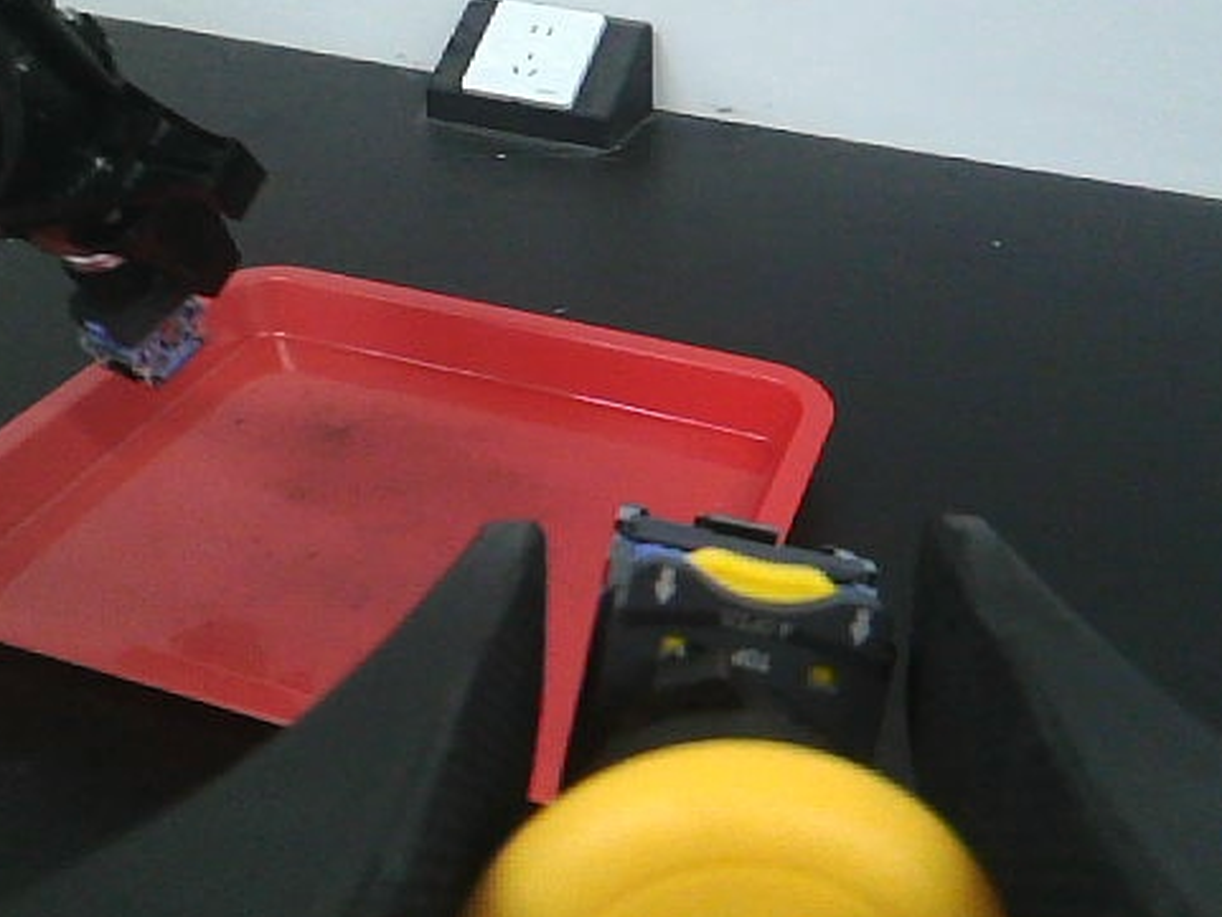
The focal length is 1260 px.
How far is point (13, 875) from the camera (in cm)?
39.6
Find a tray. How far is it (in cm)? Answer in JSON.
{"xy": [214, 537], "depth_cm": 52.5}
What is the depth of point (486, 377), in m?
0.636
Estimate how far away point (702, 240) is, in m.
0.786
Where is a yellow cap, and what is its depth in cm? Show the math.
Position in the image: (727, 842)
Opposite edges: (509, 844), (961, 844)
Apparent size = 961 − 509 = 452 px
True size ≈ 3.1 cm
Distance = focal length × true size ÷ apparent size = 1260 × 3.1 ÷ 452 = 8.6 cm
